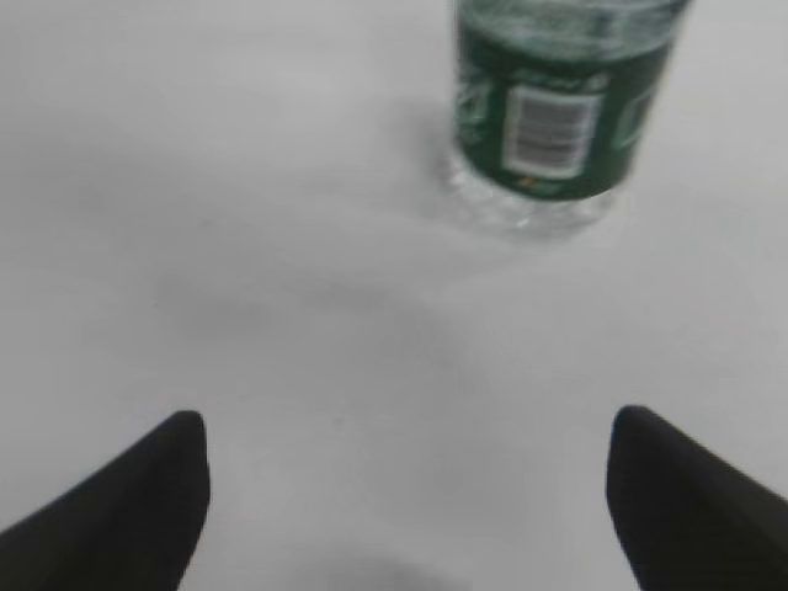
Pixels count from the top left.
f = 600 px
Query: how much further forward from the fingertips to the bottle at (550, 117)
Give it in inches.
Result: 3.9 in from the fingertips.
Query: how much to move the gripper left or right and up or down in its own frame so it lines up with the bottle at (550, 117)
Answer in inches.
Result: You'd move 1.8 in right and 2.1 in up.
